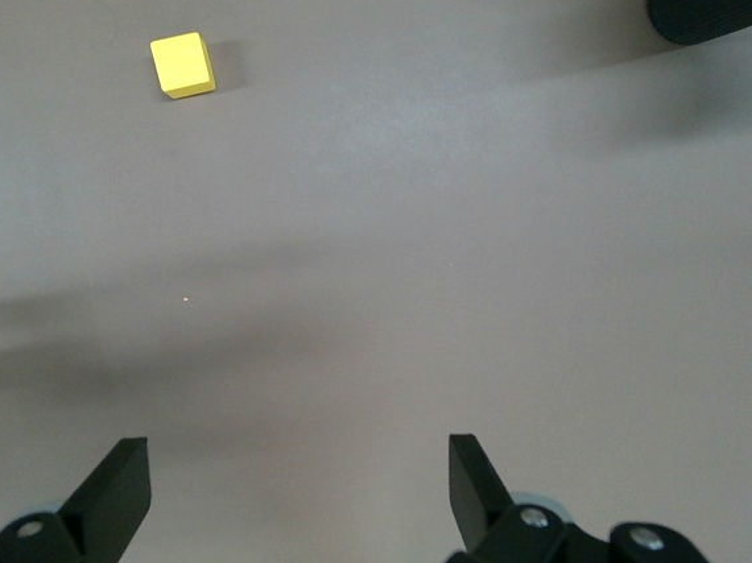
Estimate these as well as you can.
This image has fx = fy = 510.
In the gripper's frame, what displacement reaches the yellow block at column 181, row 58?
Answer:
The gripper should go 5.3 inches left, 8.5 inches up and 14.4 inches forward.
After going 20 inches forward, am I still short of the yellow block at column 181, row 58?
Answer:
No
